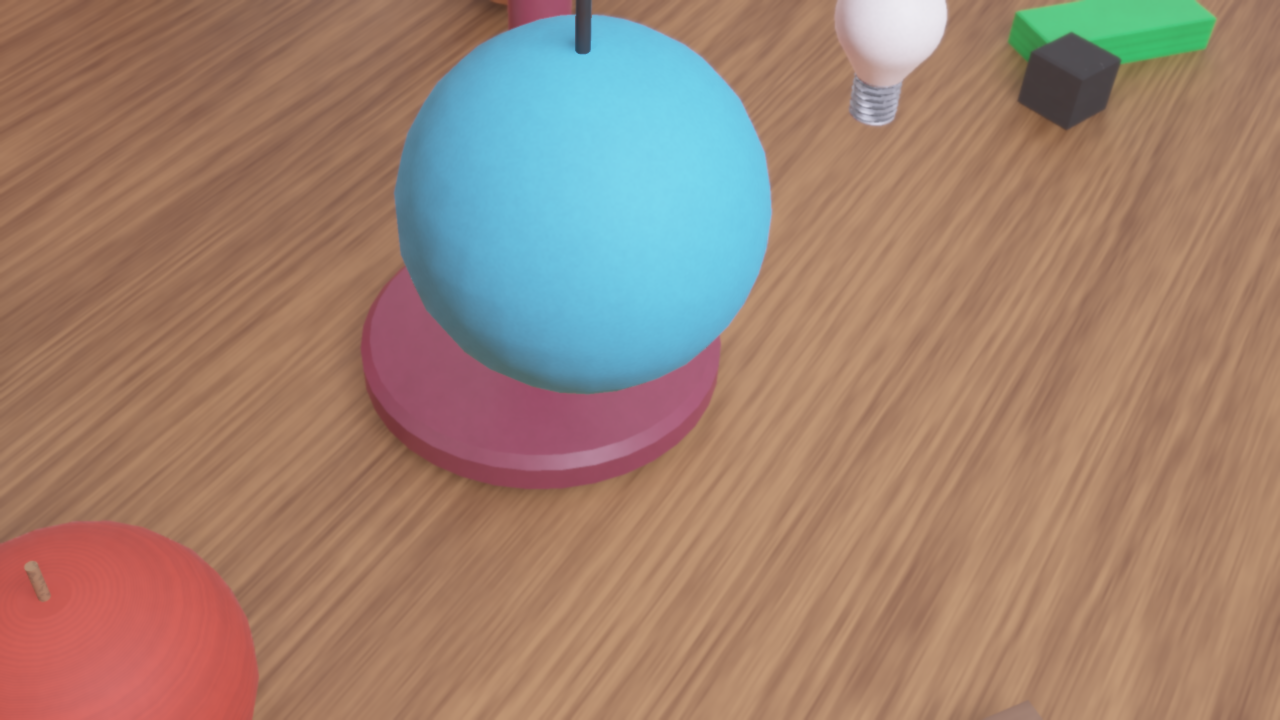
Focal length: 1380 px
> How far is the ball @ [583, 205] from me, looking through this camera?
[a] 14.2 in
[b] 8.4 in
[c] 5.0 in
b
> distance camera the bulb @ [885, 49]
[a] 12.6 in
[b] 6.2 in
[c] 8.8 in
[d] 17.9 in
a
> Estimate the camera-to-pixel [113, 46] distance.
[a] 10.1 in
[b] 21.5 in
b
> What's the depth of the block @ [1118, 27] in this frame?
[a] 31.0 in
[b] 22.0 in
b
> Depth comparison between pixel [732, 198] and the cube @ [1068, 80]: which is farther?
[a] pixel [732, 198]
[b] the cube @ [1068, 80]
b
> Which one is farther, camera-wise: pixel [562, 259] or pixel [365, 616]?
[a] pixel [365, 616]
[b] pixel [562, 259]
a
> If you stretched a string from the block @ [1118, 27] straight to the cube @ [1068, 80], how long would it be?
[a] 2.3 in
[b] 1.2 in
a
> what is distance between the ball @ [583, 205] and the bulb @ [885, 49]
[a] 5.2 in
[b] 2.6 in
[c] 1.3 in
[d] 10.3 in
a
